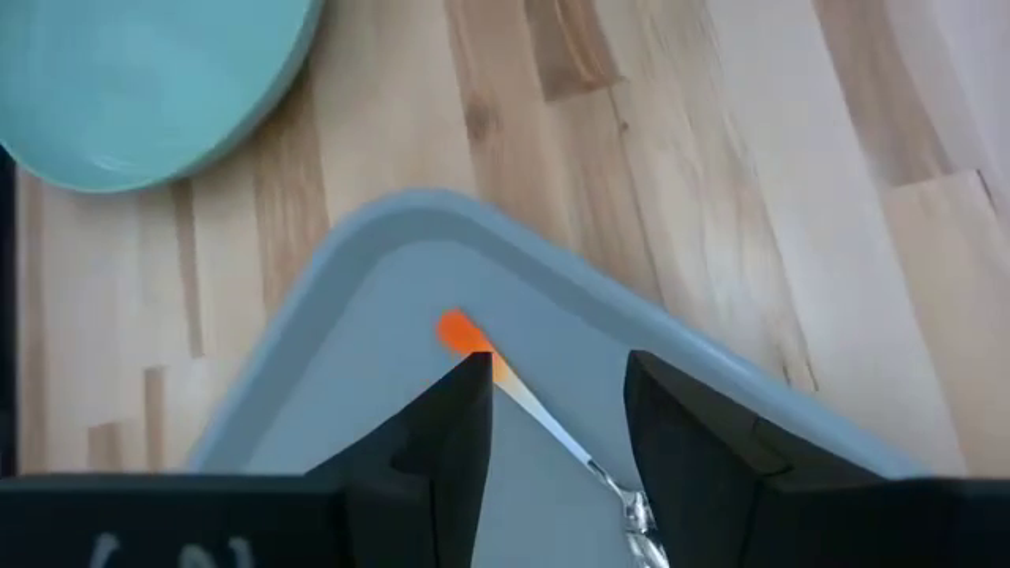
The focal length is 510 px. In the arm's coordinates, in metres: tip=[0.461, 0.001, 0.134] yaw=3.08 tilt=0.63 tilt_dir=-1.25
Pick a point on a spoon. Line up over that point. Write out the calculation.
Spoon: pixel (534, 407)
Spot straight below the gripper: (612, 390)
Gap right in the picture ≈ -0.037 m
Gap up in the picture ≈ -0.007 m
Picture right, in the arm's axes = (cos(yaw), sin(yaw)) = (cos(3.08), sin(3.08)) = (-0.998, 0.062)
Picture up, in the arm's axes = (-sin(yaw), cos(yaw)) = (-0.062, -0.998)
Move = gap right × picture right + gap up × picture up = -0.037 × (-0.998, 0.062) + (-0.007) × (-0.062, -0.998) = (0.037, 0.005) m
Target = tip + move = (0.461, 0.001) + (0.037, 0.005) = (0.498, 0.006) m
Length of the move = √(0.037² + 0.005²) = 0.037 m
Lined up before the move (within 0.02 m)? 0.037 ≥ 0.02, so no
